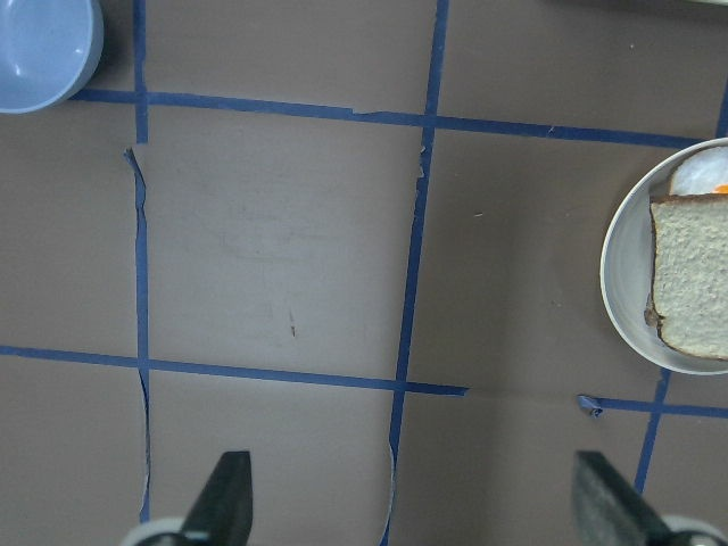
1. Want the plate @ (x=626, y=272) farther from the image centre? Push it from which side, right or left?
left
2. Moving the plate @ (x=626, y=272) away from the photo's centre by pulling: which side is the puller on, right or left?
right
